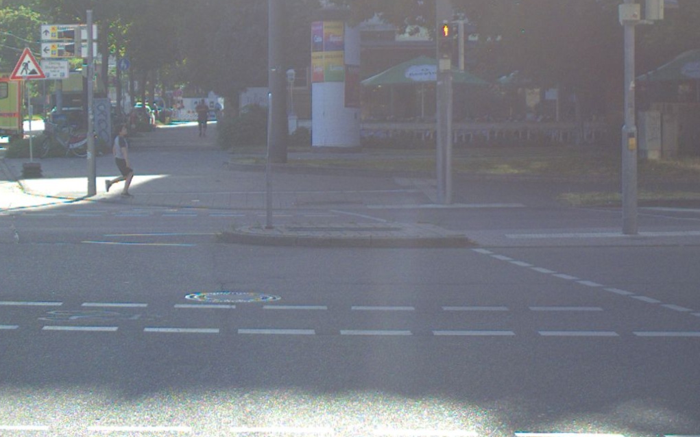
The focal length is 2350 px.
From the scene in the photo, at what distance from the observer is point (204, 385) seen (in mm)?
13415

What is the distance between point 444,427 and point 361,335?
450cm

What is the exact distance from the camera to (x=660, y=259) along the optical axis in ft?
75.2

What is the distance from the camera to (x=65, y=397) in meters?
12.8

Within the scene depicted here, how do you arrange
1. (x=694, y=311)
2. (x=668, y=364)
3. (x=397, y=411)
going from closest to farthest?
1. (x=397, y=411)
2. (x=668, y=364)
3. (x=694, y=311)

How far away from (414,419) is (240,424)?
2.97 ft

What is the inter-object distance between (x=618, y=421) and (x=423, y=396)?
1293 millimetres

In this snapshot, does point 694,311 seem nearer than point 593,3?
Yes

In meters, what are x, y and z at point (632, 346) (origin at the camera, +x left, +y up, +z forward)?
(-1.90, -0.86, 15.95)

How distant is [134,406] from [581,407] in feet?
8.01

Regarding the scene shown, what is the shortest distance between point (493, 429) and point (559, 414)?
71 centimetres

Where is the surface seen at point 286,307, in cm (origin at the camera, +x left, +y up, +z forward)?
(50, -69, 1833)

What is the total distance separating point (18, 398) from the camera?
12.7 metres

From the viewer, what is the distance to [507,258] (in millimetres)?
23055

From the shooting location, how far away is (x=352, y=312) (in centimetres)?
1802

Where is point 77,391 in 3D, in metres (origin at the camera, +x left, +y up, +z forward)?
(1.50, -0.95, 12.93)

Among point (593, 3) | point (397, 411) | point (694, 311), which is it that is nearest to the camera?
point (397, 411)

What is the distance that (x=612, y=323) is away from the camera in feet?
57.1

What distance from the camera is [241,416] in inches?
477

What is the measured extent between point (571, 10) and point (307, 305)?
3091 cm

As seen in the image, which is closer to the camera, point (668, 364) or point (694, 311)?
point (668, 364)

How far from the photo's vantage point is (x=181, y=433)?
11.4 meters
